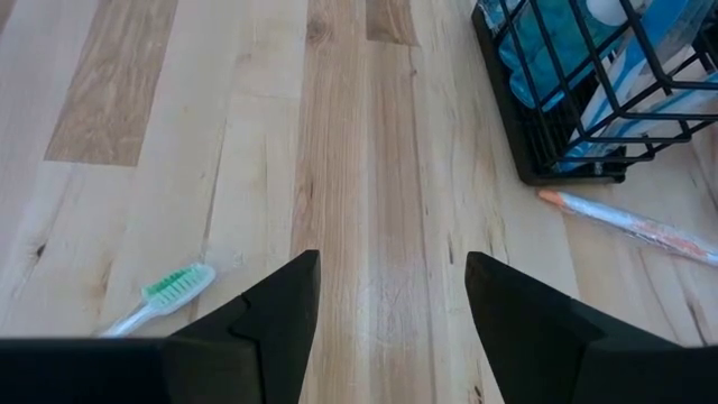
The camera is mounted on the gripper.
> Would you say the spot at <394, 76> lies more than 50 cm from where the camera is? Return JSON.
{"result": false}
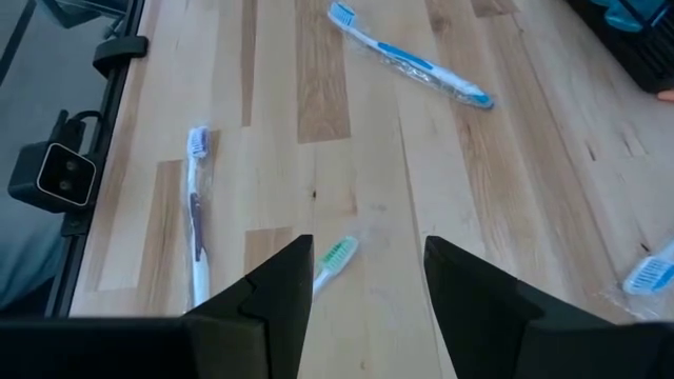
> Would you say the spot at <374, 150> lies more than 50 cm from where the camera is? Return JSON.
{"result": false}
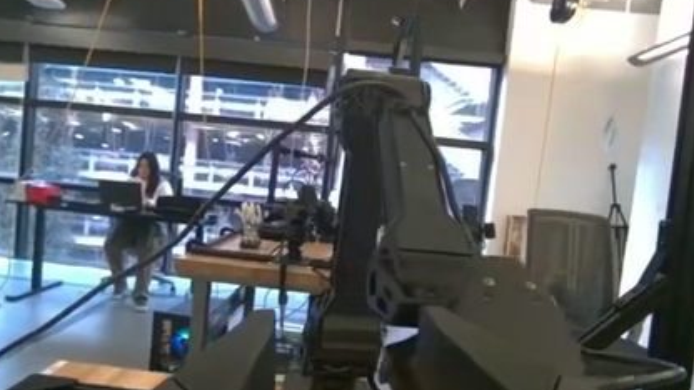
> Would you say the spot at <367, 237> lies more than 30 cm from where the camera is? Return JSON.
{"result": true}
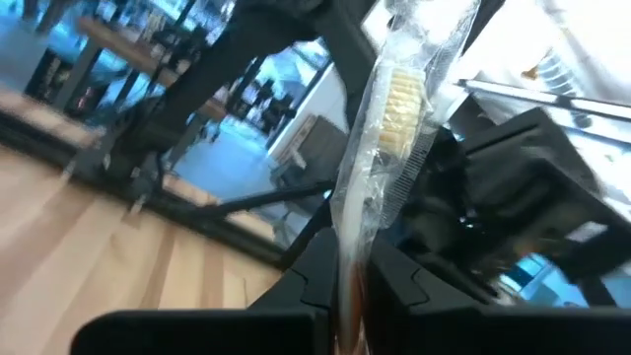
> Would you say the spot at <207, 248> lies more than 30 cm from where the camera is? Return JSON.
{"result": true}
